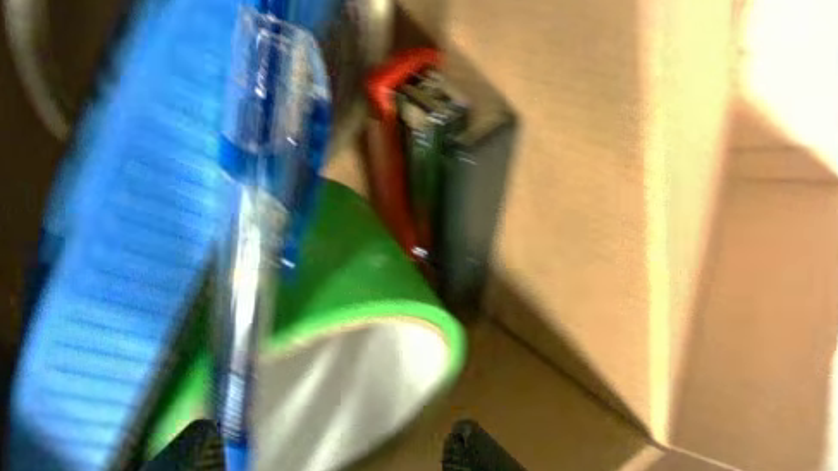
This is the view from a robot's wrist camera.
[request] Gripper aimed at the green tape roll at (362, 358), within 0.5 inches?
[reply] No.
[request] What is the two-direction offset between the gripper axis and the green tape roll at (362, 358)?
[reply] Right by 0.2 inches, down by 0.9 inches.
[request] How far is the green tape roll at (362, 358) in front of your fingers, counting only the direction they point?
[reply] 2.1 inches.
